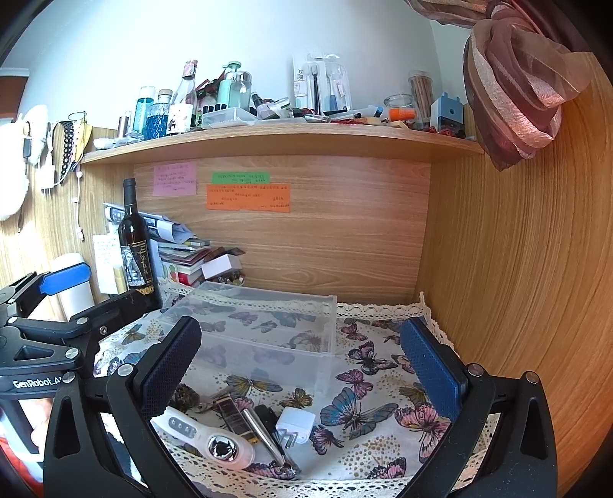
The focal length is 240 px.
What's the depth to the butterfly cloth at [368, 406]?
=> 253 mm
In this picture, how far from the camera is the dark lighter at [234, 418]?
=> 220 mm
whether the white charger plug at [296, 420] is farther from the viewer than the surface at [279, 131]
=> no
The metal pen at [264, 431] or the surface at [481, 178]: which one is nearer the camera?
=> the metal pen at [264, 431]
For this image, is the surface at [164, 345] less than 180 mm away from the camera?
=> yes
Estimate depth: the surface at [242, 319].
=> 451 mm
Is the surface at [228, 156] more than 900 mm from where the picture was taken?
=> no
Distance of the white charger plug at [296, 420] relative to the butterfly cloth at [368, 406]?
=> 108 mm
